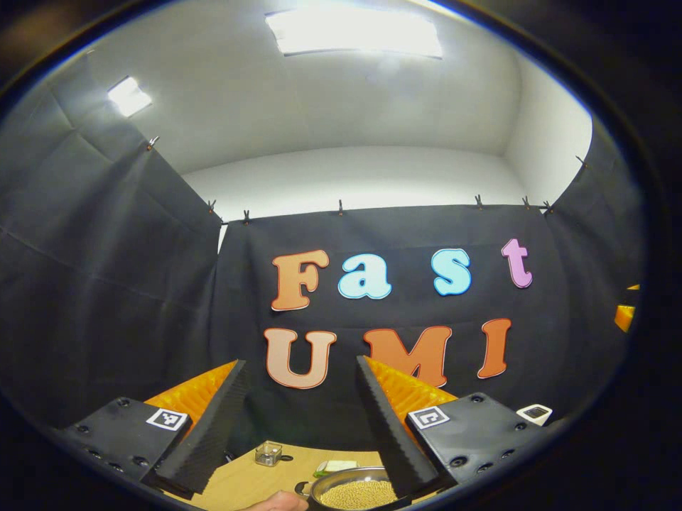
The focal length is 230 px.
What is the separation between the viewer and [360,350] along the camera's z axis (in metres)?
0.79

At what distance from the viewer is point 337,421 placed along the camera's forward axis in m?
0.68

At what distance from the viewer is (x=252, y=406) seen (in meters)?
0.71

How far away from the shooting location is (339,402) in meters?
0.71

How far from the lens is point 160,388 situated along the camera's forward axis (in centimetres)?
42.9

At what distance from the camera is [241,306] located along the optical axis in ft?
2.96
